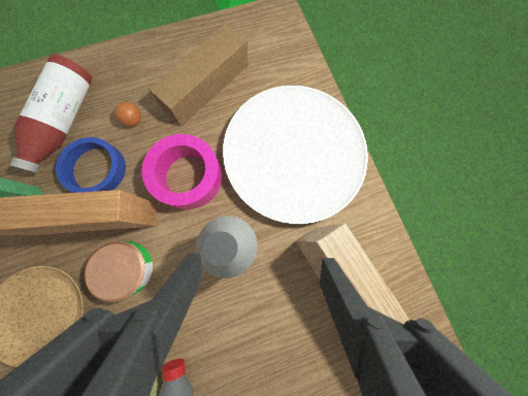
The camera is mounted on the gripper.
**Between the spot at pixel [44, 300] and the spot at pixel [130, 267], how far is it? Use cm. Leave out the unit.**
14.8

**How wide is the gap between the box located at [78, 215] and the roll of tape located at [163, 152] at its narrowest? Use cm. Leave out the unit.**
1.3

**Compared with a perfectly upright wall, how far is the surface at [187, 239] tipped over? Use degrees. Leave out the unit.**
90

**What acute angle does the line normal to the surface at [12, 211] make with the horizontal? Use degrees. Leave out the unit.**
90

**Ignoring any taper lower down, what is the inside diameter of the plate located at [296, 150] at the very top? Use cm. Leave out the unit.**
23.6

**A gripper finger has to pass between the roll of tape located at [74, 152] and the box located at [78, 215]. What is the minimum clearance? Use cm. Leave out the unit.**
1.9

